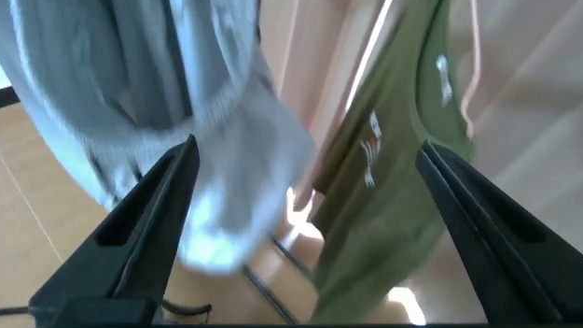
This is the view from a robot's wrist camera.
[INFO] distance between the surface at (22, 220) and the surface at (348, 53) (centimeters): 128.7
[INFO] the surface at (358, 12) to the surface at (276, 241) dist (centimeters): 80.7
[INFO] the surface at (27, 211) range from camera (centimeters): 111.9
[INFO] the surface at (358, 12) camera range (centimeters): 60.2
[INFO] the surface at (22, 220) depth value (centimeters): 109.8
